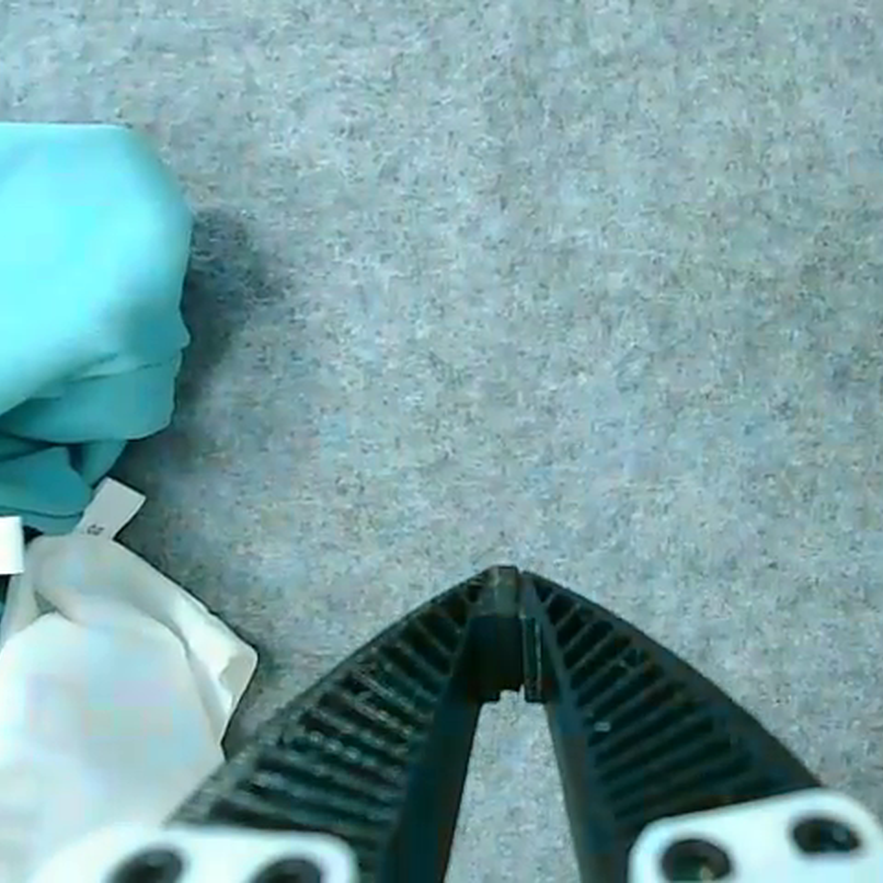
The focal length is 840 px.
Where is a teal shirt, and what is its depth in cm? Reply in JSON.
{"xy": [80, 276], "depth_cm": 18.9}
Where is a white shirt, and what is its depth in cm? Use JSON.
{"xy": [89, 699], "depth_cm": 20.0}
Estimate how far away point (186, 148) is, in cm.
23.7
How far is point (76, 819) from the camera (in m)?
0.184
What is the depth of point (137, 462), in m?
0.241
